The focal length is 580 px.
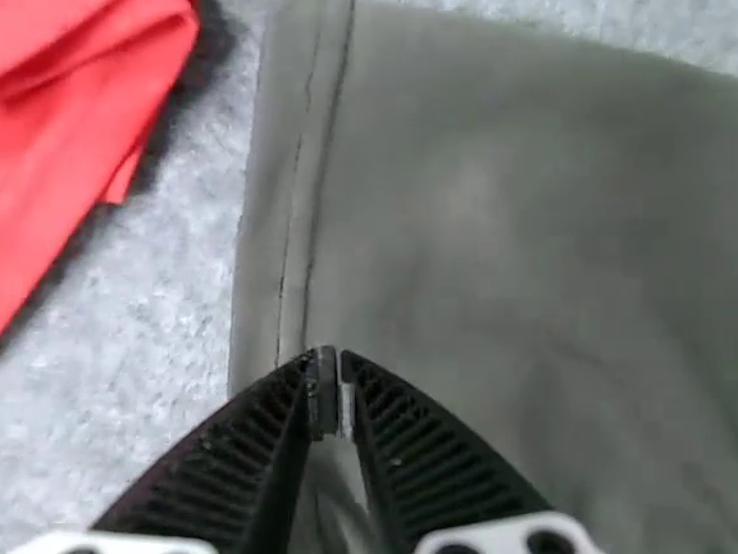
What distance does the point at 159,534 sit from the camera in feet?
0.259

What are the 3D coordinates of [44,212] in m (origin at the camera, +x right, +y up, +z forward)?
(-0.073, 0.015, 0.131)

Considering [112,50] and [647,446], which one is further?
[647,446]

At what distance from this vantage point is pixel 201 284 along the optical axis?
0.148 metres

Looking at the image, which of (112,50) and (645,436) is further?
(645,436)

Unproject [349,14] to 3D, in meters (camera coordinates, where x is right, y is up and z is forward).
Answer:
(-0.005, 0.061, 0.136)

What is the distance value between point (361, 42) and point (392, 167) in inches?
1.16

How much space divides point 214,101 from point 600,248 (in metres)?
0.099

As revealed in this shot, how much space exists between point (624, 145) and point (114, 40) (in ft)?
0.381

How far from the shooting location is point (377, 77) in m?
0.136

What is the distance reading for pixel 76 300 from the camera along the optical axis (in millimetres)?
146

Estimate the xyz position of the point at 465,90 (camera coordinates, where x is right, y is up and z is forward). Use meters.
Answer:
(0.023, 0.044, 0.138)

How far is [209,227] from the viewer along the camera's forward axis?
145 millimetres

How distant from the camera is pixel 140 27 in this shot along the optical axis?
113 millimetres

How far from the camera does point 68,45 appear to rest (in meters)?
0.112

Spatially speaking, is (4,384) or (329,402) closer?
(329,402)

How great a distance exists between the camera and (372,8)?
0.137 m

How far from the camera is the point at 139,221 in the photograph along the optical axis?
0.143m

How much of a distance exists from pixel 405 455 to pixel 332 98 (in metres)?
0.082

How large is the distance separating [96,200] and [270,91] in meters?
0.047

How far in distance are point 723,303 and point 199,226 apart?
0.427 ft
